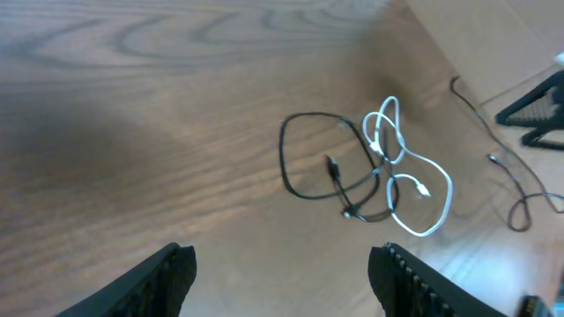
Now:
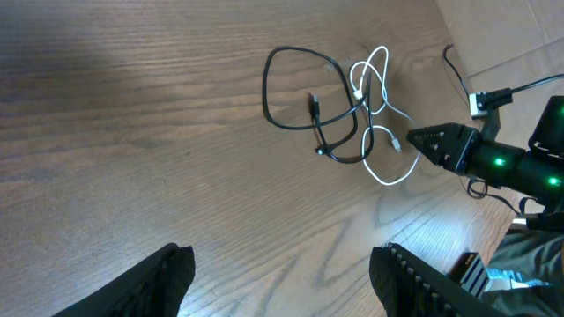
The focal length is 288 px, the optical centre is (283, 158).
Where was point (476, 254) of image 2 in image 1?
[537, 299]
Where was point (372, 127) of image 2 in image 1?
[394, 177]
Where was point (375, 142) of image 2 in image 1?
[401, 191]
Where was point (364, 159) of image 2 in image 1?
[393, 213]
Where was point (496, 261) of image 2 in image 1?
[559, 295]
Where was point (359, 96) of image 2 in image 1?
[375, 148]
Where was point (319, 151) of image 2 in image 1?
[346, 214]
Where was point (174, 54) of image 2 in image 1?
[192, 144]
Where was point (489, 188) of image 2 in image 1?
[531, 216]
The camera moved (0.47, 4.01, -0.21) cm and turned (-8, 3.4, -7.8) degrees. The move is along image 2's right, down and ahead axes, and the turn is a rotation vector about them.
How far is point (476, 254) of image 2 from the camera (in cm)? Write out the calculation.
Match in image 1: (537, 299)
Lens distortion: small
With the camera's turn undone = (537, 299) rotated by (8, -3.4, 7.8) degrees = (478, 275)
Disparity in y = 275 − 254 = 21 px
Pixels from centre = 275 − 158 = 117 px
Depth = (focal length × move down − pixels from centre × move ahead) / disparity = (288 × 4.01 − 117 × (-0.21)) / 21 = (1154.88 − (-24.57)) / 21 = 1179.45 / 21 = 56.2 cm
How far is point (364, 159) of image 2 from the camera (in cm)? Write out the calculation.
Match in image 1: (393, 213)
Lens distortion: small
With the camera's turn undone = (393, 213) rotated by (8, -3.4, 7.8) degrees = (367, 184)
Disparity in y = 184 − 159 = 25 px
Pixels from centre = 184 − 158 = 26 px
Depth = (focal length × move down − pixels from centre × move ahead) / disparity = (288 × 4.01 − 26 × (-0.21)) / 25 = (1154.88 − (-5.46)) / 25 = 1160.34 / 25 = 46.4 cm
